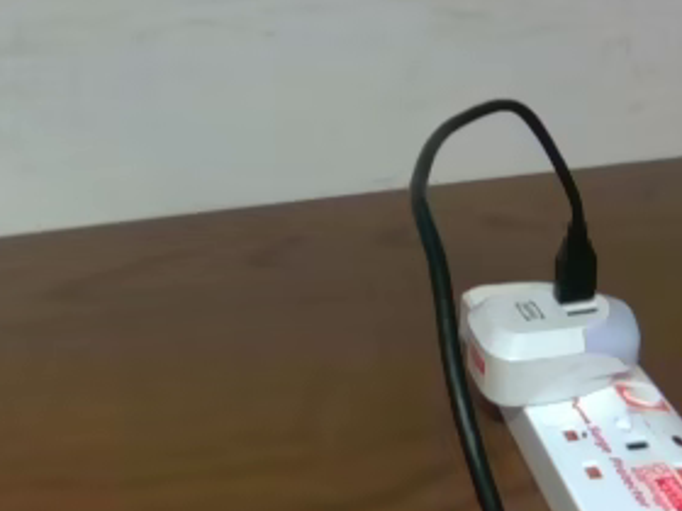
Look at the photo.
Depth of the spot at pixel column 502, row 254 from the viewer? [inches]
20.8
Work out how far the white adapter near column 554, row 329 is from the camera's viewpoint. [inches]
13.3
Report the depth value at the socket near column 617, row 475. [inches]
11.9
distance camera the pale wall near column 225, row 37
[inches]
22.2
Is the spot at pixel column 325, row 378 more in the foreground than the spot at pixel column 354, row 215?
Yes
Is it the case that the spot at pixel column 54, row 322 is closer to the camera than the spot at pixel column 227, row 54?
Yes
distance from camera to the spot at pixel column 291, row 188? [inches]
24.3
